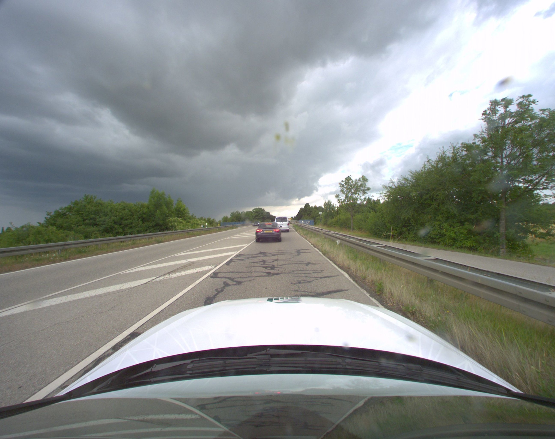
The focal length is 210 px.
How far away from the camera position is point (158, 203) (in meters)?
22.4

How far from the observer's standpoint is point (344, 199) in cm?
2302

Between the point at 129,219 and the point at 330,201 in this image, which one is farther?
the point at 330,201

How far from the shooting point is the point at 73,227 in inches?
644

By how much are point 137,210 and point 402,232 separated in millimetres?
23735

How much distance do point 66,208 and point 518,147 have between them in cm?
3054

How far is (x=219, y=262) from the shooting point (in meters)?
7.78

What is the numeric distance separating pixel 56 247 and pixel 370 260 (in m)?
12.6

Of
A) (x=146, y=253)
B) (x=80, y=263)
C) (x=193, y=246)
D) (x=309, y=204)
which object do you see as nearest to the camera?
(x=80, y=263)

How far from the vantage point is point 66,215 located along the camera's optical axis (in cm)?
1938

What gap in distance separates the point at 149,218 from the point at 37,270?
16.1 m

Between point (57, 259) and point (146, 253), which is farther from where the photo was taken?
point (146, 253)

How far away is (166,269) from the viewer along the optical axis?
6.75m

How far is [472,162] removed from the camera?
8.67 metres

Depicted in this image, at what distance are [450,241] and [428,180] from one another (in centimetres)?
323

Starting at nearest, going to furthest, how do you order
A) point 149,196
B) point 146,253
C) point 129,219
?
point 146,253 < point 129,219 < point 149,196

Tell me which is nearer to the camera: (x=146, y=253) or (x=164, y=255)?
(x=164, y=255)

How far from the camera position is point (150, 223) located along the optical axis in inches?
849

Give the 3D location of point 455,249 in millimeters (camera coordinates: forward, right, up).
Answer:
(9094, 7630, -1365)

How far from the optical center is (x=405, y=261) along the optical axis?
4.38 metres

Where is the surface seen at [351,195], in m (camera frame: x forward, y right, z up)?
(22.78, 7.69, 2.43)

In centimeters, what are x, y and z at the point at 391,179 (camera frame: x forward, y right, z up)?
(1240, 657, 229)

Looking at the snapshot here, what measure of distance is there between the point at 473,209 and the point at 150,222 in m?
25.6
